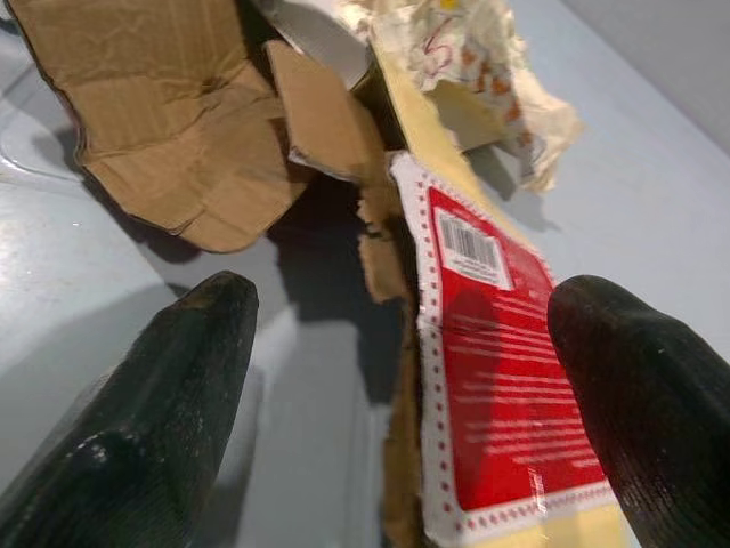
The distance from the camera to the red wrapper at x=503, y=372 is 11.3 centimetres.
The depth at the surface at x=553, y=163 is 20.9 centimetres.
From the lens, the surface at x=568, y=265 is about 21.9 centimetres away.
The surface at x=222, y=281 appears at a camera distance of 9.4 centimetres.
The estimated depth of the surface at x=461, y=370 from the camera is 10.4 centimetres.
The camera sees the surface at x=167, y=280 at a depth of 11.5 centimetres.
The surface at x=259, y=512 appears at a camera distance of 9.6 centimetres.
The surface at x=705, y=365 appears at a camera distance of 6.4 centimetres.
